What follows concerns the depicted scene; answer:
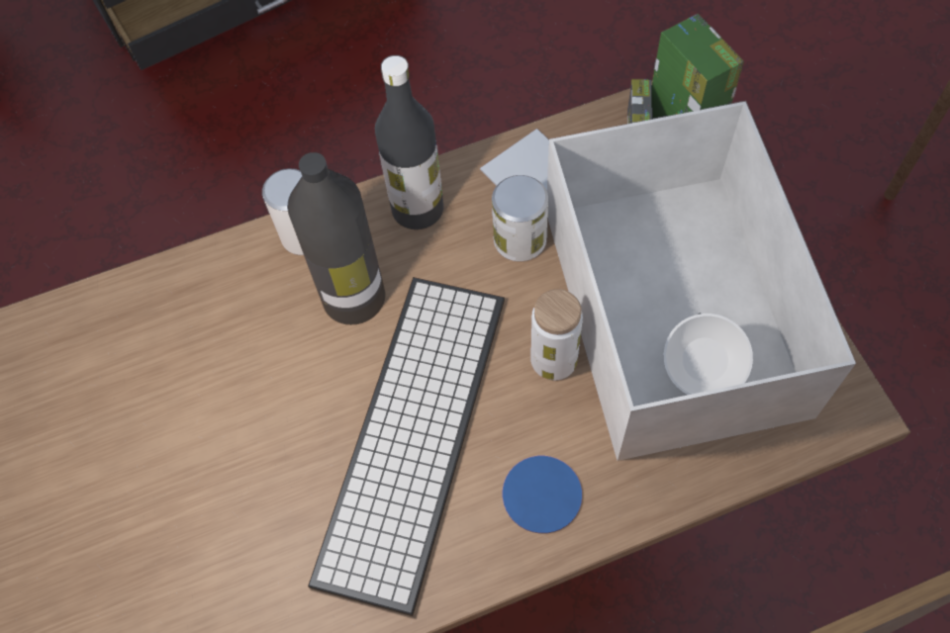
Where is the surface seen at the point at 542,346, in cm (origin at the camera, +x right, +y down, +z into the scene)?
(8.3, 3.7, 122.8)

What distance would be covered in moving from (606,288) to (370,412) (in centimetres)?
36.2

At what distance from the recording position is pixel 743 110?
4.248 ft

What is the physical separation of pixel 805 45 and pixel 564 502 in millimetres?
1836

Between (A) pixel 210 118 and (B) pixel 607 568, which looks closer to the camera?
(B) pixel 607 568

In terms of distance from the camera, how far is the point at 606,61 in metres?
2.620

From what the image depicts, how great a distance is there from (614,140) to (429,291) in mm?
315

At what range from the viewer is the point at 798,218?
7.816 ft

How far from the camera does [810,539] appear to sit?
2.037 metres

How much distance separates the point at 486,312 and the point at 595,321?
18.2cm

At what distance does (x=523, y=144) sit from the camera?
148.1 cm

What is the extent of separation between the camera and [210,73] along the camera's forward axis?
2654 mm

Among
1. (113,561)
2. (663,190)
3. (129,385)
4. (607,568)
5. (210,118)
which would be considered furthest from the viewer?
(210,118)

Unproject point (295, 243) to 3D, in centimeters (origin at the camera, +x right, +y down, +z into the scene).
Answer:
(-24.8, -10.0, 138.2)

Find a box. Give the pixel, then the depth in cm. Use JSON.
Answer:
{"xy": [693, 70], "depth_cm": 132.6}

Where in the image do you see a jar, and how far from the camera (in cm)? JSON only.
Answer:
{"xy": [555, 333], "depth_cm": 118.9}

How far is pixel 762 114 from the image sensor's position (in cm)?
252.4

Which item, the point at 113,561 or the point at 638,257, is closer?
the point at 113,561

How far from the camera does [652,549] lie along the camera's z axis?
2040mm
